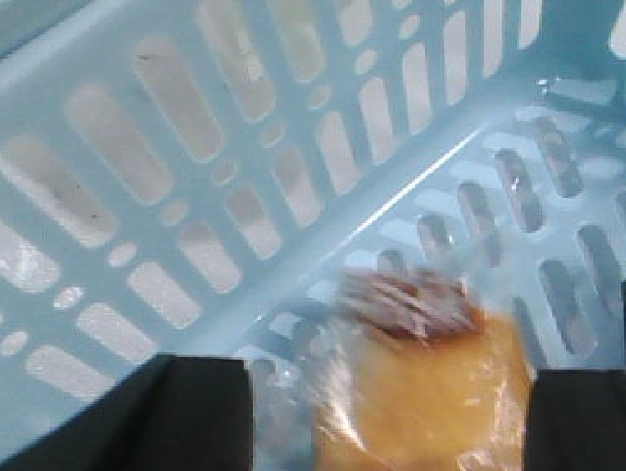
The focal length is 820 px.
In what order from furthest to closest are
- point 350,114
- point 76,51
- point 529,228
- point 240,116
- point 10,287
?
point 529,228, point 350,114, point 240,116, point 10,287, point 76,51

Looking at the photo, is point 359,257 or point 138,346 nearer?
point 138,346

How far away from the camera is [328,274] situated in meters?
0.33

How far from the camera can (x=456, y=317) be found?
26.1 cm

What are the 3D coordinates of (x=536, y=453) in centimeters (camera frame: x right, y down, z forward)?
(2.9, 2.9, 10.6)

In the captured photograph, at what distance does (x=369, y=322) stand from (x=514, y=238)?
3.61 inches

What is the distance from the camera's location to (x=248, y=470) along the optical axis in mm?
116

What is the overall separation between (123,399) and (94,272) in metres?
0.16

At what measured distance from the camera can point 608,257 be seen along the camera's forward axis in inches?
12.38

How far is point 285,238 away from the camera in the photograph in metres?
0.33

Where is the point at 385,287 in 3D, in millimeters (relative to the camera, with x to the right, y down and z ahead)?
(24, 17, 266)

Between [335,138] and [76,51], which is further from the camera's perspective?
[335,138]

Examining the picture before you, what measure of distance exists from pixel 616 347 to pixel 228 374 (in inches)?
8.92

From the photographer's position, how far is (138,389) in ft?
0.34

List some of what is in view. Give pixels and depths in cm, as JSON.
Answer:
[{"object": "bread", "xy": [424, 409], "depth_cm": 25.1}]

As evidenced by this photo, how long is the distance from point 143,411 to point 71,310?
0.17m

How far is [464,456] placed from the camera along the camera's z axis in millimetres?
244

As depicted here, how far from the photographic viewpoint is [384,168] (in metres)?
0.33
